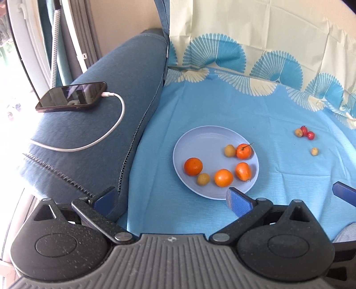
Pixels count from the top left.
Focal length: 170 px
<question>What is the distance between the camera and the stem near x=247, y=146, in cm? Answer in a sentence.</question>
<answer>The stem near x=247, y=146 is at a depth of 36.7 centimetres.</answer>
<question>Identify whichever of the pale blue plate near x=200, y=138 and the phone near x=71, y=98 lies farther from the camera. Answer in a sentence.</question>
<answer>Between the pale blue plate near x=200, y=138 and the phone near x=71, y=98, the greater distance from the camera belongs to the pale blue plate.</answer>
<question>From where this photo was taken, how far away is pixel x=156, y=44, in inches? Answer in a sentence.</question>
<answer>Pixel x=156, y=44 sits 20.8 inches from the camera.</answer>
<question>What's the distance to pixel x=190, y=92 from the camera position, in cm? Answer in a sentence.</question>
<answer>The z-distance from the camera to pixel x=190, y=92 is 54.2 centimetres.</answer>
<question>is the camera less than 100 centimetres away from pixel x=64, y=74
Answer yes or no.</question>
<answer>Yes</answer>
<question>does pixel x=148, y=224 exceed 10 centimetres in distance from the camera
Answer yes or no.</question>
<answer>Yes</answer>
